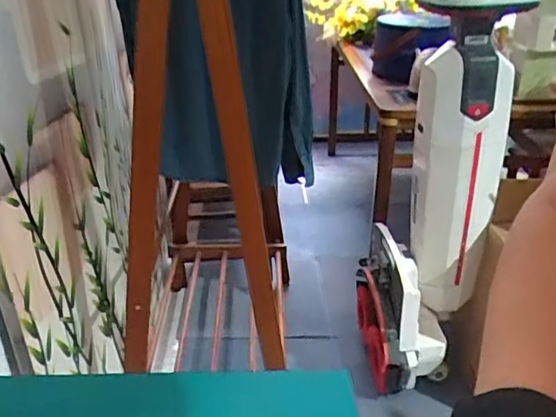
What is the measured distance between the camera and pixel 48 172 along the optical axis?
43.90 inches

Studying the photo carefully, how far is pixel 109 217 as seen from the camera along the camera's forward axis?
1375mm

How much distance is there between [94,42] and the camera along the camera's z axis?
3.901 ft

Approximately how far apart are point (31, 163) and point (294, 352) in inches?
44.71

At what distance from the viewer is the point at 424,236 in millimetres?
1632

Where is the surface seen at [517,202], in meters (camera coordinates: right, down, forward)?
(0.784, -0.019, 1.842)

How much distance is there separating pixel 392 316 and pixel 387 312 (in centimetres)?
2.1

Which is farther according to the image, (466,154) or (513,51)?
(513,51)

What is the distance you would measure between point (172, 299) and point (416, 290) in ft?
3.20

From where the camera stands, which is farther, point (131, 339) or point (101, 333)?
point (131, 339)

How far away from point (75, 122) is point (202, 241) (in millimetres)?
1509

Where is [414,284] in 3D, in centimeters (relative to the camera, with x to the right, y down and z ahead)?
(39.5, 22.0, 162.7)

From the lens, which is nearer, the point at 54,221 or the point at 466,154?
the point at 54,221

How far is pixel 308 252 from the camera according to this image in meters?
2.55

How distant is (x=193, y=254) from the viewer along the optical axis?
213.5cm

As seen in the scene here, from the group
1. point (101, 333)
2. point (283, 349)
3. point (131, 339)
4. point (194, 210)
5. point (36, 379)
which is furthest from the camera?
point (194, 210)

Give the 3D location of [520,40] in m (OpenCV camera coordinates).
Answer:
(0.832, -0.575, 1.930)

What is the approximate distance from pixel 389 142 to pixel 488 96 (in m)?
0.56

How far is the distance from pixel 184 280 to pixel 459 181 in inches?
44.94

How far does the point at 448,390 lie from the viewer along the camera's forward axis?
5.544 feet

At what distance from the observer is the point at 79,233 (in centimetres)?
125.4

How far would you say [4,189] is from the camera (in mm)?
980

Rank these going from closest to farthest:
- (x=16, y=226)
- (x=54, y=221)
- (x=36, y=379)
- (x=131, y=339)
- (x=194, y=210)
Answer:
(x=36, y=379) → (x=16, y=226) → (x=54, y=221) → (x=131, y=339) → (x=194, y=210)
